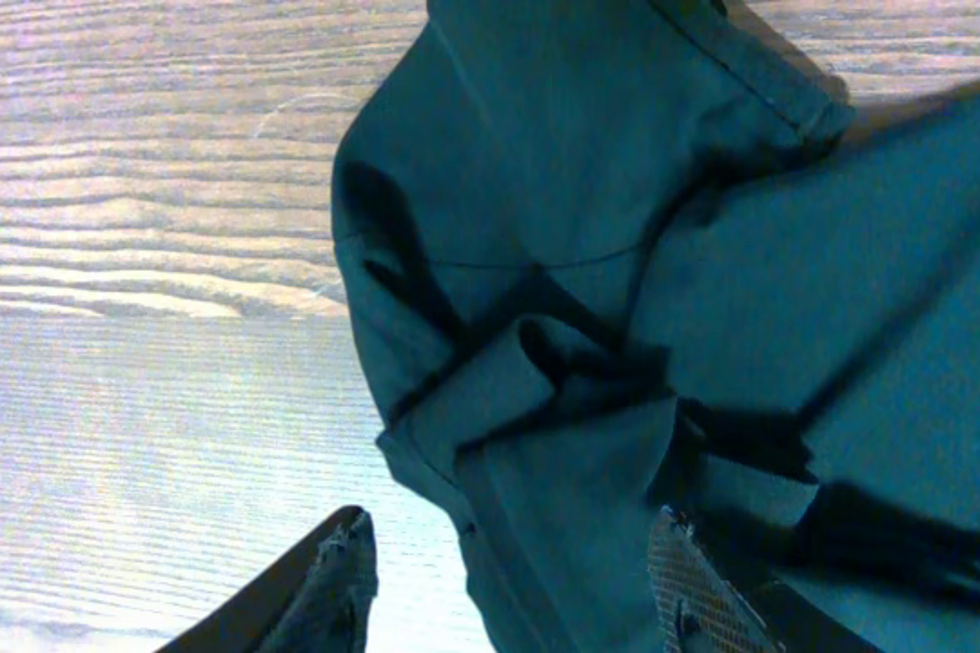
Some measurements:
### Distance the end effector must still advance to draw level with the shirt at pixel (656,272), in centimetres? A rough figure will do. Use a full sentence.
The approach depth from the fingertips to the shirt at pixel (656,272) is about 14 centimetres.

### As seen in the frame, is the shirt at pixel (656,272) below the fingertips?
No.

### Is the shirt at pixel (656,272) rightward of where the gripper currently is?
Yes

